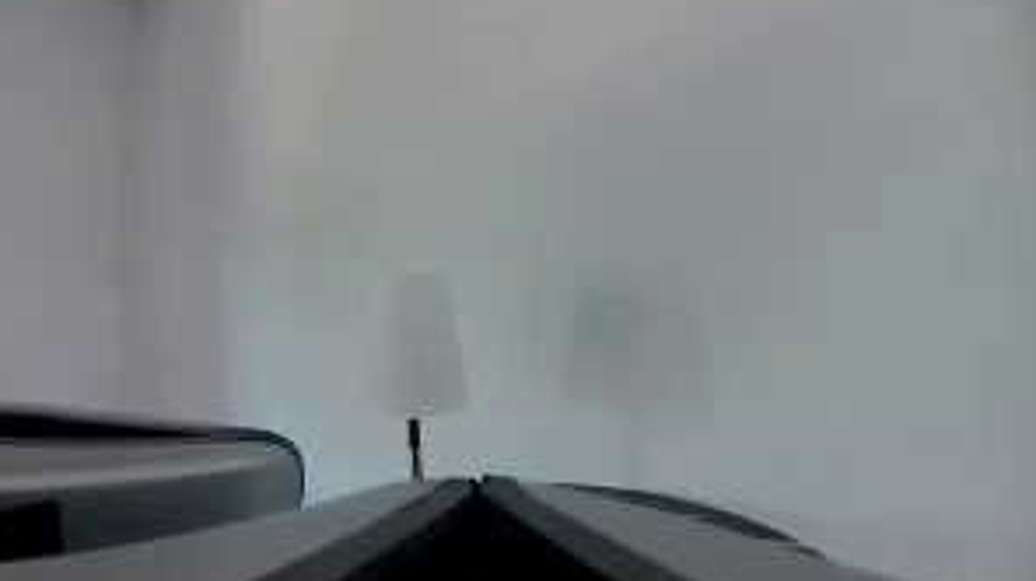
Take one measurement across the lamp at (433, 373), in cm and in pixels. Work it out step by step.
Real span: about 10.6 cm
Edges: (379, 381), (463, 369)
Apparent span = sqrt((463 - 379)^2 + (381 - 369)^2) = 85 px
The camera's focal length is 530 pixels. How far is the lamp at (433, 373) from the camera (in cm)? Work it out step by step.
Depth = focal length * real span / apparent span = 530 * 10.6 / 85 = 66.1 cm
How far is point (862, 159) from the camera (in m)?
0.702
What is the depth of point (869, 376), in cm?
68.0
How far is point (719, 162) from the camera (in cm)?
78.8
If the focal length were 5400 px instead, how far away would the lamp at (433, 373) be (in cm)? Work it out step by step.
Depth = focal length * real span / apparent span = 5400 * 10.6 / 85 = 673.4 cm
